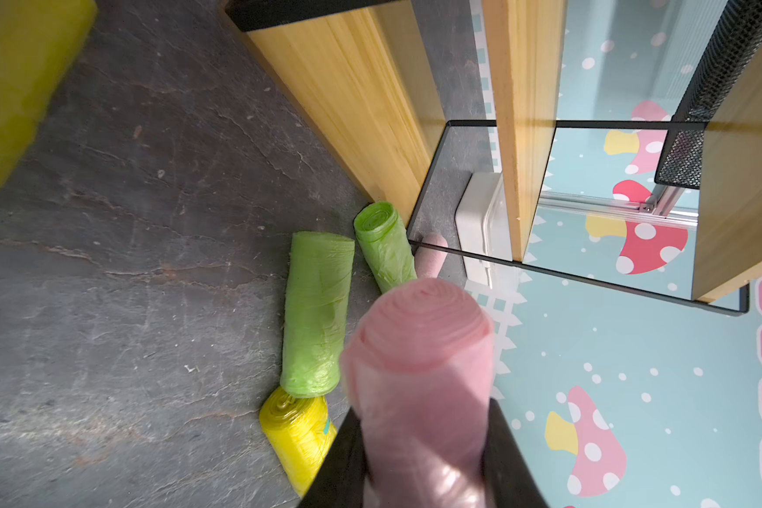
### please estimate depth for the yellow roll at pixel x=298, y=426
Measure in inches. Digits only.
9.9

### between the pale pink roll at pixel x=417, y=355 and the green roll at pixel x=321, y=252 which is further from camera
green roll

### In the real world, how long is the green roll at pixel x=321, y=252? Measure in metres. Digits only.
0.137

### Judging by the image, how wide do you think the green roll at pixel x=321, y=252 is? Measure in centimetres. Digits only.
5.1

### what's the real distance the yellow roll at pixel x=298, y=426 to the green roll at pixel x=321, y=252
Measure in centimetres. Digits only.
14.2

